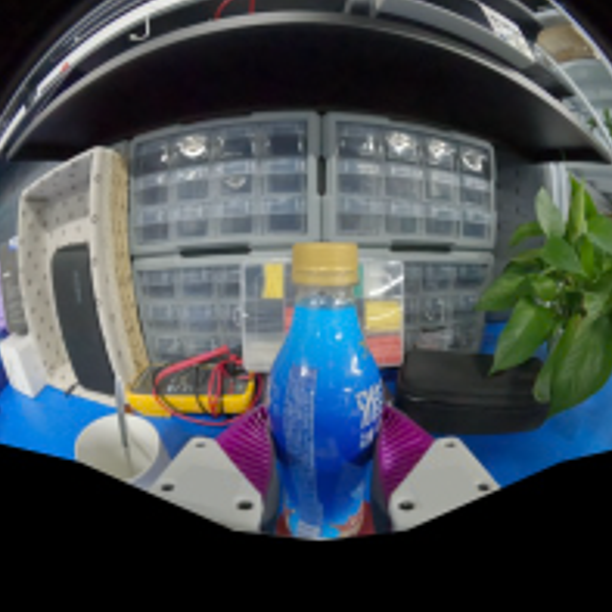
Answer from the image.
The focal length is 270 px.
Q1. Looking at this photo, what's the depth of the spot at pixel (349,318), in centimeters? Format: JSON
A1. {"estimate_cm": 10.4}

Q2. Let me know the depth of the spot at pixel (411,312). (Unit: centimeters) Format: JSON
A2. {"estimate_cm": 37.8}

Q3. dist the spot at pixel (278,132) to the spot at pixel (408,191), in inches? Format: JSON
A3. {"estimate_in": 7.5}

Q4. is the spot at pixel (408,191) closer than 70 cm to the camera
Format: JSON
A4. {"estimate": true}

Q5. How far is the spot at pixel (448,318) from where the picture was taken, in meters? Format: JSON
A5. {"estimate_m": 0.386}

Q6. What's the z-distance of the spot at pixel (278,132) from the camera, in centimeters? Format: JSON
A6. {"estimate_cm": 29.5}

